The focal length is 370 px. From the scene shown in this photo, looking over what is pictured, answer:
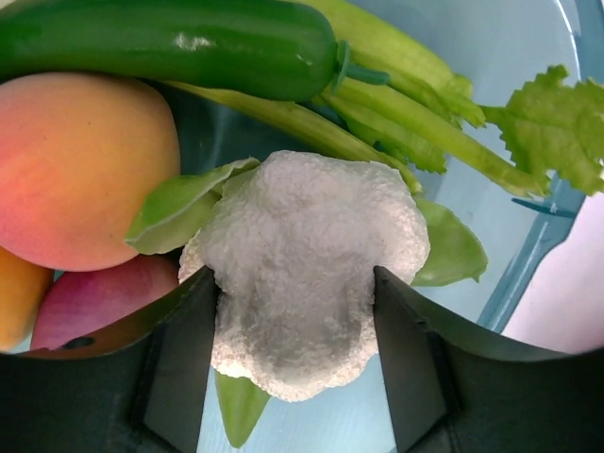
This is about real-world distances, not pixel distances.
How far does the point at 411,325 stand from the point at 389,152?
10.3 cm

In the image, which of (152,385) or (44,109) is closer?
(152,385)

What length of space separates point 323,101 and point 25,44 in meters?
0.109

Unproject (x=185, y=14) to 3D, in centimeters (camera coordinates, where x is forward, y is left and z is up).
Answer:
(11.5, 3.7, 6.8)

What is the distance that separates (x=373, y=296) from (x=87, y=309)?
112mm

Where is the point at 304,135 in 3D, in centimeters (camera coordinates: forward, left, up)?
(17.1, 0.0, 4.4)

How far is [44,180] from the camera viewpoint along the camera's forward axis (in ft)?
0.373

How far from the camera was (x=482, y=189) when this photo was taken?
0.700 ft

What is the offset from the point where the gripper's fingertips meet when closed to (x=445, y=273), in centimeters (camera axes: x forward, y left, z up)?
(1.6, -6.6, 0.0)

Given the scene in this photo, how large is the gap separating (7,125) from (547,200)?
0.589 feet

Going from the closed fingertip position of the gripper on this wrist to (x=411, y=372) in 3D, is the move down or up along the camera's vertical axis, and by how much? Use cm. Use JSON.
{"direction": "down", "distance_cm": 1.8}

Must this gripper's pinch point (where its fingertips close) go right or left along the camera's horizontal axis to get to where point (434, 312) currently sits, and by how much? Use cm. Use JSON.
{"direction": "right", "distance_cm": 3.7}

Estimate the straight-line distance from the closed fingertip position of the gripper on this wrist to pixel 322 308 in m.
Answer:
0.023

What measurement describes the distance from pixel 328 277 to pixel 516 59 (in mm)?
159

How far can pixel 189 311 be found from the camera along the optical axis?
10.2 centimetres

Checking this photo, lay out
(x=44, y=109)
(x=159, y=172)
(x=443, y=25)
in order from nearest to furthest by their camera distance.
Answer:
(x=44, y=109) → (x=159, y=172) → (x=443, y=25)

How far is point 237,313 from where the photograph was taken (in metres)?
0.131

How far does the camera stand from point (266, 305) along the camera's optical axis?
0.421 feet

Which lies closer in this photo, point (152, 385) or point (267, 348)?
point (152, 385)

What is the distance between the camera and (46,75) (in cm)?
12.2

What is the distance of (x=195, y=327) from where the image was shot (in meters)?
0.109

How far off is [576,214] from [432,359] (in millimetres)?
90

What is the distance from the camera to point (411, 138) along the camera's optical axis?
170mm

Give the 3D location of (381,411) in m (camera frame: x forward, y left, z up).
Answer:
(0.264, -0.056, -0.131)

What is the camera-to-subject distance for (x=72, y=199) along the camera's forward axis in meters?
0.117

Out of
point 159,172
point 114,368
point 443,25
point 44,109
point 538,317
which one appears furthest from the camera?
point 538,317
